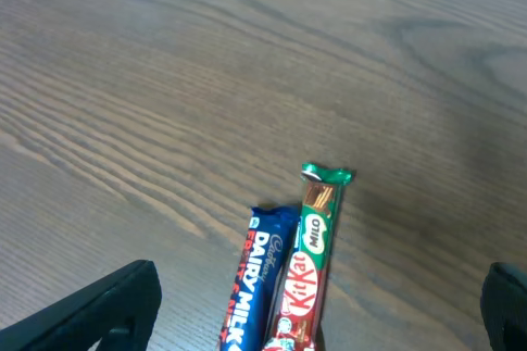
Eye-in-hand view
Vertical misalignment, gripper frame, to the KitKat bar at (x=297, y=320): how much and which way, in centimeters? Round it.
Down by 13 cm.
hmm, the KitKat bar at (x=297, y=320)... left of my hand or right?
Left.
Along the approach axis only, how far from the fingertips to the KitKat bar at (x=297, y=320), in centimeters? Round it.
9 cm.
